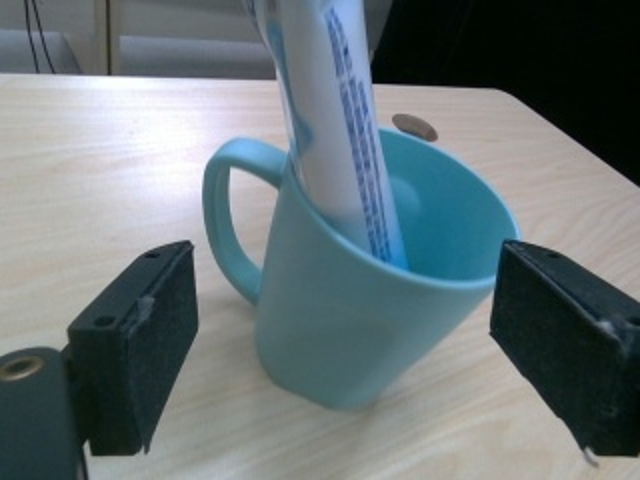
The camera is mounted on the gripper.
What's the camera depth reading for pixel column 535, row 191?
It's 16.6 inches away.
I want to know how far pixel column 261, row 121 is from the camera.
Its depth is about 14.0 inches.
Camera-wise, pixel column 495, row 65 or pixel column 443, row 405, which is closer?
It looks like pixel column 443, row 405 is nearer.
Let me know the depth of pixel column 505, row 333.
3.8 inches from the camera.
How far from pixel column 65, row 63 is pixel column 535, row 191?
Just about 57.9 inches.
In this photo, does pixel column 35, row 293 lie less than 20 inches from the point the shot was taken from?
Yes.
